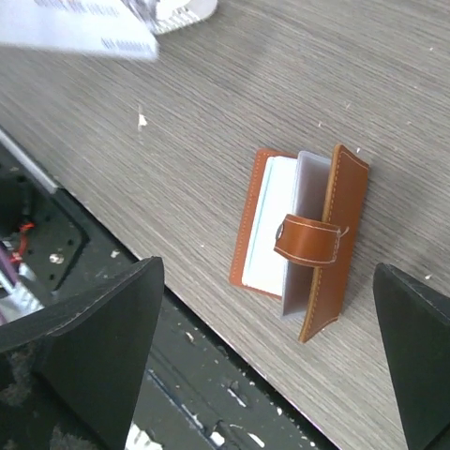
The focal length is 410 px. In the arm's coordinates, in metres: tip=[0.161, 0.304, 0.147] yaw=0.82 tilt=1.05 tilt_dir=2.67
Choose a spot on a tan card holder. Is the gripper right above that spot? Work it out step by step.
Tan card holder: pixel (299, 240)
Spot straight below the gripper: (329, 271)
Gap right in the picture ≈ -0.007 m
Gap up in the picture ≈ 0.015 m
Picture right, in the arm's axes = (cos(yaw), sin(yaw)) = (cos(0.82), sin(0.82)) = (0.682, 0.731)
Picture up, in the arm's axes = (-sin(yaw), cos(yaw)) = (-0.731, 0.682)
Move = gap right × picture right + gap up × picture up = -0.007 × (0.682, 0.731) + 0.015 × (-0.731, 0.682) = (-0.016, 0.005) m
New position = tip + move = (0.161, 0.304) + (-0.016, 0.005) = (0.145, 0.309) m
Length of the move = √((-0.016)² + 0.005²) = 0.017 m
Lined up (within 0.02 m)? 0.017 < 0.02, so yes
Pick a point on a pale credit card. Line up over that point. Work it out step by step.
Pale credit card: pixel (60, 33)
Spot straight below the gripper: (329, 271)
Gap right in the picture ≈ -0.124 m
Gap up in the picture ≈ 0.125 m
Picture right, in the arm's axes = (cos(yaw), sin(yaw)) = (cos(0.82), sin(0.82)) = (0.682, 0.731)
Picture up, in the arm's axes = (-sin(yaw), cos(yaw)) = (-0.731, 0.682)
Move = gap right × picture right + gap up × picture up = -0.124 × (0.682, 0.731) + 0.125 × (-0.731, 0.682) = (-0.176, -0.005) m
New position = tip + move = (0.161, 0.304) + (-0.176, -0.005) = (-0.015, 0.299) m
Length of the move = √((-0.176)² + (-0.005)²) = 0.176 m
Lined up before moving (within 0.02 m)? 0.176 ≥ 0.02, so no
